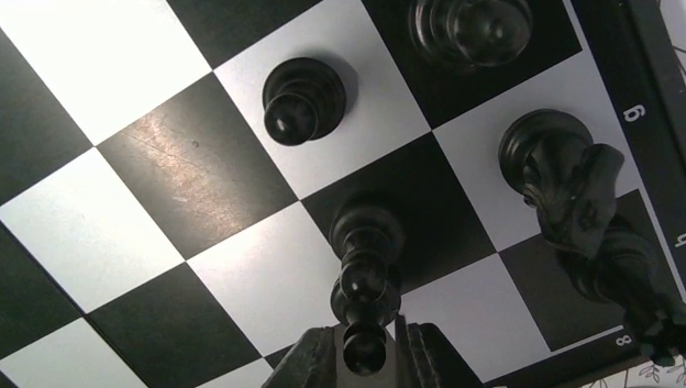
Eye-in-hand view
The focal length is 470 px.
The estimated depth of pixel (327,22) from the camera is 87 millimetres.
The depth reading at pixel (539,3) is 82 millimetres.
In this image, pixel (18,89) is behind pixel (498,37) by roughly 43 millimetres.
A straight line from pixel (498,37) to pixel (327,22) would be 41 millimetres long.
